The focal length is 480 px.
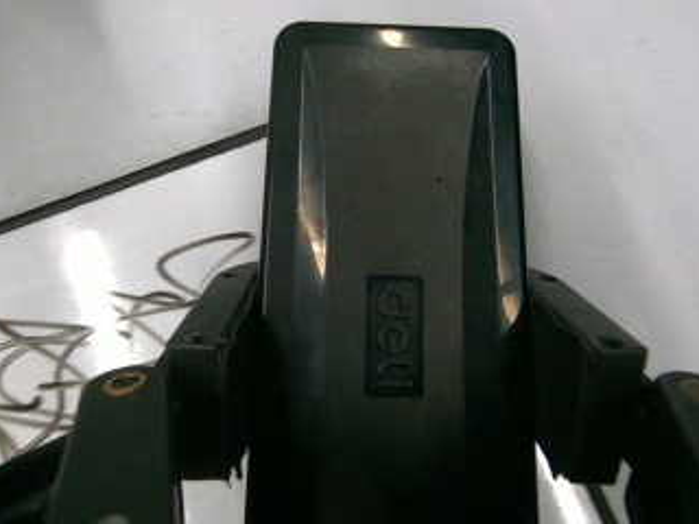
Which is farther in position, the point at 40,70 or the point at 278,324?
the point at 40,70

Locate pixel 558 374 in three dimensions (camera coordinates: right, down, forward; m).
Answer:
(0.030, 0.016, 0.069)

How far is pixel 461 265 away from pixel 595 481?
36mm

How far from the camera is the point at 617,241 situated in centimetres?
12.7

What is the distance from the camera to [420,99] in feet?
0.27

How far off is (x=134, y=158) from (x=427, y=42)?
8.0 centimetres

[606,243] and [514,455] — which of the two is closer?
[514,455]

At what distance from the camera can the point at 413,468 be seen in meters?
0.07

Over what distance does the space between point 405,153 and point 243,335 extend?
40 mm

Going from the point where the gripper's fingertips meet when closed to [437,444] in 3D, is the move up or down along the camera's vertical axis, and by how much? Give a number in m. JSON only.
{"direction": "down", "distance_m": 0.021}

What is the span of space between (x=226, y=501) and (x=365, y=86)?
8.5cm

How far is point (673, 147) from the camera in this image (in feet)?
0.44

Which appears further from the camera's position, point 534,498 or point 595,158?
point 595,158

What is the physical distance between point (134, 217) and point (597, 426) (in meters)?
0.11

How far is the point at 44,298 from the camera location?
0.11m

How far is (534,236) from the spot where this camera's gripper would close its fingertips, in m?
0.05

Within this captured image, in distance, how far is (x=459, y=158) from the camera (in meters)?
0.08

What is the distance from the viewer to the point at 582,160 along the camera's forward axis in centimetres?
13.1

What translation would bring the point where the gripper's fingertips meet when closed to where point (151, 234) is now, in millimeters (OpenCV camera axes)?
(-54, -13, 3)

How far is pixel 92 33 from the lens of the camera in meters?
0.13

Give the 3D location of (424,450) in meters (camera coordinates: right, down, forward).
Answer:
(0.011, 0.028, 0.071)

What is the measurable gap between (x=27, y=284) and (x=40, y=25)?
74 mm

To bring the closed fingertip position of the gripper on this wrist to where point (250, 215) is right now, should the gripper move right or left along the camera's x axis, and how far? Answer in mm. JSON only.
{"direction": "left", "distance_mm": 30}

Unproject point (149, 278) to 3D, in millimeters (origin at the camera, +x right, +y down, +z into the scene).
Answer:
(-48, 4, 113)

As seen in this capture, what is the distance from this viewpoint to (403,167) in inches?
3.16
